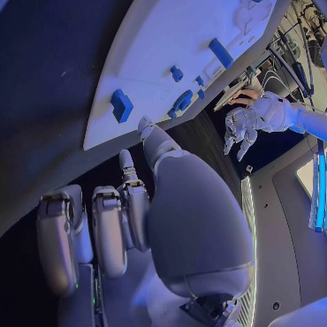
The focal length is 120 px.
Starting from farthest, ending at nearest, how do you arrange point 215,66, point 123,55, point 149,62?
point 215,66
point 149,62
point 123,55

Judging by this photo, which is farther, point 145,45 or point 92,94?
point 92,94

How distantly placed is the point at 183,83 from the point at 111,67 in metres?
0.176

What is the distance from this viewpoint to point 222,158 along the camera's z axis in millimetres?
2154

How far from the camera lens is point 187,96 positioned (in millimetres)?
282

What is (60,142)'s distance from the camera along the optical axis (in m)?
0.114

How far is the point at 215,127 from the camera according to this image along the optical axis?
101.42 inches

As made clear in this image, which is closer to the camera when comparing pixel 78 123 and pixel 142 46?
pixel 142 46

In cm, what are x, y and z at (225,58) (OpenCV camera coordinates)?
(8.5, -11.6, 12.8)

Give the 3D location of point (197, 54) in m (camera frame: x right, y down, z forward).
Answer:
(0.048, -0.123, 0.139)

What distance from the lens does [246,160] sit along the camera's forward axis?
2399mm

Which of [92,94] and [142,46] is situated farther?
[92,94]

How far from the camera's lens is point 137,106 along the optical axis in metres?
0.183

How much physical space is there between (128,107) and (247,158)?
302.1 centimetres

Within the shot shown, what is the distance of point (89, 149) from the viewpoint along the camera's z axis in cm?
18.2

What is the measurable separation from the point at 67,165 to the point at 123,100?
5.20 inches

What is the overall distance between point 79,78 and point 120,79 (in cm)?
4.4

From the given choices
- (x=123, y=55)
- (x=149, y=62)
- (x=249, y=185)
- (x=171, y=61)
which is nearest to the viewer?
(x=123, y=55)

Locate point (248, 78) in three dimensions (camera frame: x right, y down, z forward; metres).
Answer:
(1.123, -0.920, 1.201)

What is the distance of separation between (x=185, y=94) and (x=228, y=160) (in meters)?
2.516

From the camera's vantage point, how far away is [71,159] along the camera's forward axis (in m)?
0.156

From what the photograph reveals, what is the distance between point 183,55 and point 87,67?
108 mm

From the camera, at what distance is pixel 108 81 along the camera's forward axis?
0.104m
